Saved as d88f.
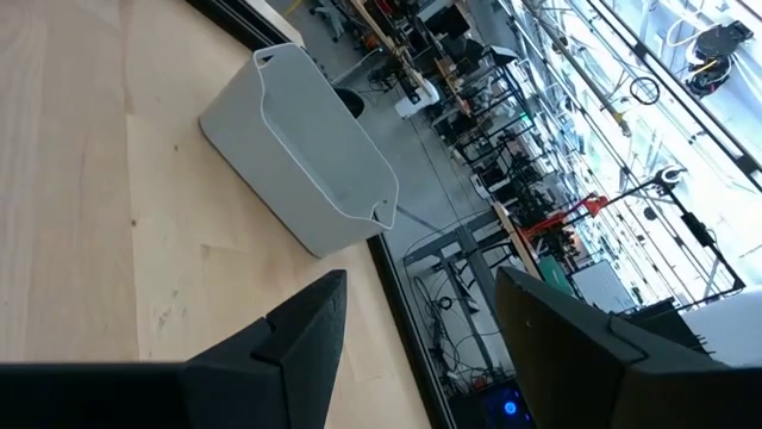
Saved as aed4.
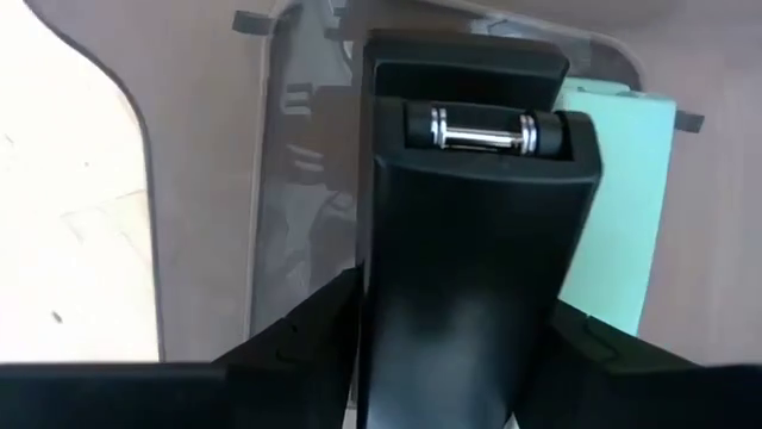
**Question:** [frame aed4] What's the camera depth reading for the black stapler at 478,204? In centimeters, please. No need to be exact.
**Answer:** 6 cm

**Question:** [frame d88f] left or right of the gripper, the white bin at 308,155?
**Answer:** left

